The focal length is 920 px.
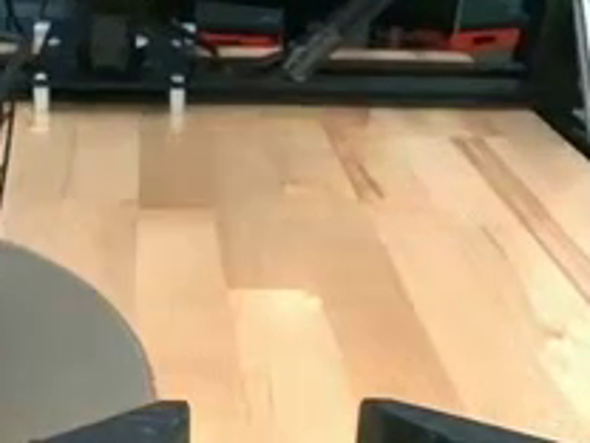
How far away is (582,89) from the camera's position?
2.454 feet

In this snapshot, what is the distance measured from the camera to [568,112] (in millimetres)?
795

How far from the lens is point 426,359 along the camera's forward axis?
462 millimetres

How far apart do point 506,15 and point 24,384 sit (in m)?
0.707

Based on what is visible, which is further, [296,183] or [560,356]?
[296,183]

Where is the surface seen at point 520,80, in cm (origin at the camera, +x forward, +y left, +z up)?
(81.4, -18.8, 11.8)

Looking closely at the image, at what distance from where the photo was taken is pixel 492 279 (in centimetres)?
53.9

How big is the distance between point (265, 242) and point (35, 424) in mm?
206

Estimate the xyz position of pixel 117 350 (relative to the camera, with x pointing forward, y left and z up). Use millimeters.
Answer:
(438, 87, -63)

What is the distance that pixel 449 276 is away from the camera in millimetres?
539

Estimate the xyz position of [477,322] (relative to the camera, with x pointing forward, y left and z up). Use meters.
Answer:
(0.497, -0.095, -0.054)

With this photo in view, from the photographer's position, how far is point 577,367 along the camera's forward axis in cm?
46.6

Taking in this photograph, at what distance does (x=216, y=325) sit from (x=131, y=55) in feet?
1.147

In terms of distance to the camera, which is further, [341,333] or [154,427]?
[341,333]

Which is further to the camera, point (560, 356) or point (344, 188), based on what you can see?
point (344, 188)

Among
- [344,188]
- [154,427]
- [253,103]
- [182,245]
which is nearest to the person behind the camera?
[154,427]

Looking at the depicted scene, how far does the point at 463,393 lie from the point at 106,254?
0.217 m

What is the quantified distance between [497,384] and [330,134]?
1.052 feet

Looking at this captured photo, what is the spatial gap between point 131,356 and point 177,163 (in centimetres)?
23.8

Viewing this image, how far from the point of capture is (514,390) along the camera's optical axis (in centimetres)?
44.5

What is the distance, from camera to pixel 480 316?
50.3cm

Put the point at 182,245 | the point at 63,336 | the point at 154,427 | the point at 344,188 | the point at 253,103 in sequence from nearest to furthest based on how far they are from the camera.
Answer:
1. the point at 154,427
2. the point at 63,336
3. the point at 182,245
4. the point at 344,188
5. the point at 253,103

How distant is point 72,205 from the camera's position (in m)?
0.575
